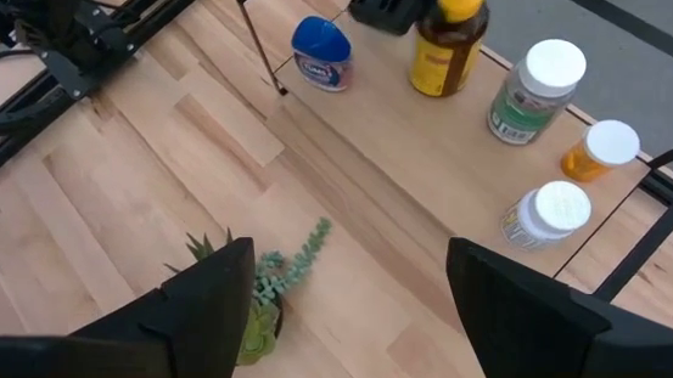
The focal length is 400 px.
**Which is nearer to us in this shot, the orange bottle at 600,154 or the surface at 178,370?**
surface at 178,370

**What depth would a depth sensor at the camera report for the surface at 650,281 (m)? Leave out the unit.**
0.441

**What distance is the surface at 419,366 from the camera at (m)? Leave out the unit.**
0.440

